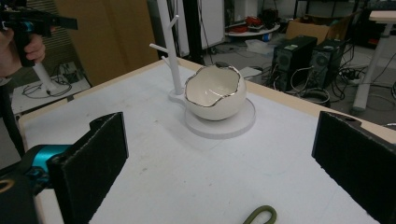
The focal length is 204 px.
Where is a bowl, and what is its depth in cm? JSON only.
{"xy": [215, 93], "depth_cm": 46.4}
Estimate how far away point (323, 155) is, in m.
0.087
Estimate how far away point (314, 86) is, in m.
1.687
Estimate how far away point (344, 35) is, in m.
2.232
